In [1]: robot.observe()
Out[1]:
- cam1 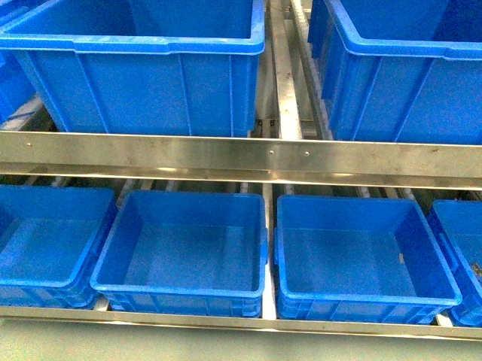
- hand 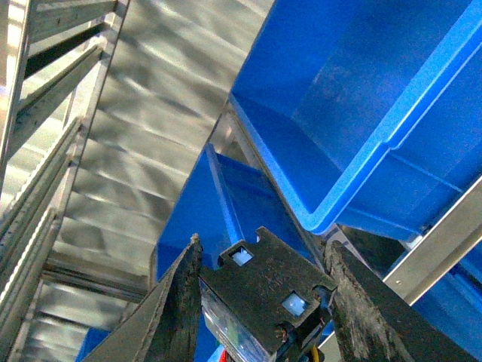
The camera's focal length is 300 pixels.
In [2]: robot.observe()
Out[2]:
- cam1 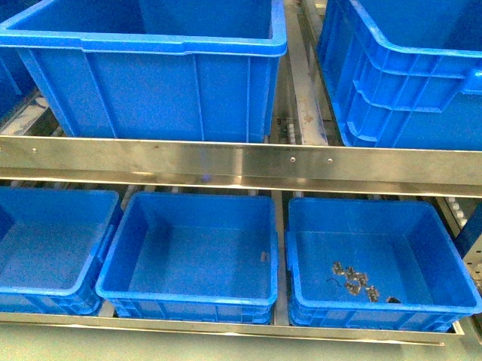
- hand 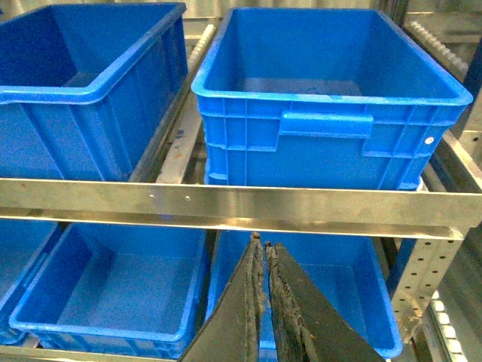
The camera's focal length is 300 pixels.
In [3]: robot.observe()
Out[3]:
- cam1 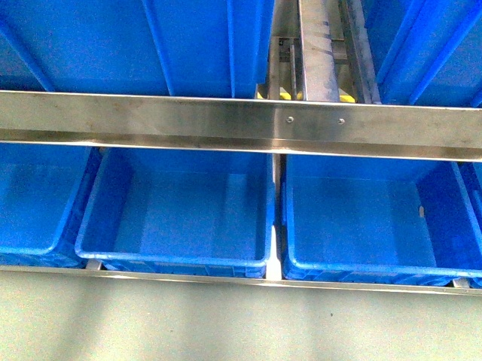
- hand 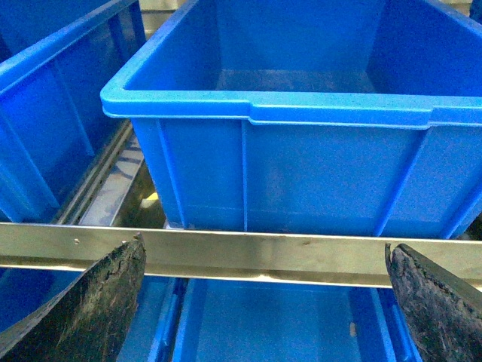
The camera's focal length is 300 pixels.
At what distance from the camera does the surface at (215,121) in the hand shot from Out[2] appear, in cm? 39.2 cm
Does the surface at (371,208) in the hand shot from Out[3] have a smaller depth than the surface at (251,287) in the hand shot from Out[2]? No
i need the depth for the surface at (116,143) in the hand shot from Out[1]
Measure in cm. 125.9 cm
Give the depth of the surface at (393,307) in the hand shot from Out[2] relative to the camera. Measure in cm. 70.3 cm
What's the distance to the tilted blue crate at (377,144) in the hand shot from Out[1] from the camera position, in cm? 26.9 cm
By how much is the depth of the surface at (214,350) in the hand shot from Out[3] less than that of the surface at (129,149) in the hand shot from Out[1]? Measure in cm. 57.4 cm
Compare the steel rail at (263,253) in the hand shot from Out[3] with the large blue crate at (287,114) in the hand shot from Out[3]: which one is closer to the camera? The large blue crate
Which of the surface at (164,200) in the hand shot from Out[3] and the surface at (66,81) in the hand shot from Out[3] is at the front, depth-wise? The surface at (164,200) in the hand shot from Out[3]
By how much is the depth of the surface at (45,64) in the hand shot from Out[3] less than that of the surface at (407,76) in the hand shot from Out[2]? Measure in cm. 19.0 cm
